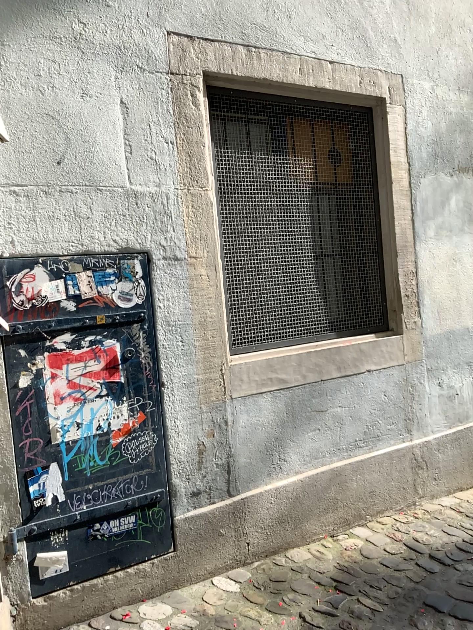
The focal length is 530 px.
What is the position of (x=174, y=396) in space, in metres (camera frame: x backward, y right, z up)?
(-2.24, -0.27, -0.35)

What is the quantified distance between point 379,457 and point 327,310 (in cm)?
84

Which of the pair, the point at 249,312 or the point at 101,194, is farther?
the point at 249,312

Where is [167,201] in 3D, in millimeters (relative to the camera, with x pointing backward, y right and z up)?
(-2227, -296, 472)

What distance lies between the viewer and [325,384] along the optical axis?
8.71ft

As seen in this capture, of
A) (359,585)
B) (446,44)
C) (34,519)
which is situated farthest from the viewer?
(446,44)

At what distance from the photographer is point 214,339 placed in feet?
7.66

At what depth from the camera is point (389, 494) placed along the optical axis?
9.32 ft

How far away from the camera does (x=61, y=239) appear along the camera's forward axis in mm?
2012

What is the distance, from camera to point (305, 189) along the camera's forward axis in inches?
109

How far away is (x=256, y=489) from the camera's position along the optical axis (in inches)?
95.4

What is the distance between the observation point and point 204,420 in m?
2.30

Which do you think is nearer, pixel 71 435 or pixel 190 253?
pixel 71 435

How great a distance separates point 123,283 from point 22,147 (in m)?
0.62

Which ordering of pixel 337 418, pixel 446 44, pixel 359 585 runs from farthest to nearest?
pixel 446 44 > pixel 337 418 > pixel 359 585

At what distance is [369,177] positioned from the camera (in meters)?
2.98

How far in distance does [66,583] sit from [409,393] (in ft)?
6.41

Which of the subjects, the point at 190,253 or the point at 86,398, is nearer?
the point at 86,398

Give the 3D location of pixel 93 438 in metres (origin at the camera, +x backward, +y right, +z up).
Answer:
(-2.06, -0.56, -0.49)

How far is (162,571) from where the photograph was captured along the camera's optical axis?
2188 mm

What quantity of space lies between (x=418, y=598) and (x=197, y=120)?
85.7 inches

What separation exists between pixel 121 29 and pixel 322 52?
1.06 meters

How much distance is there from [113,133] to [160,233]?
44 cm
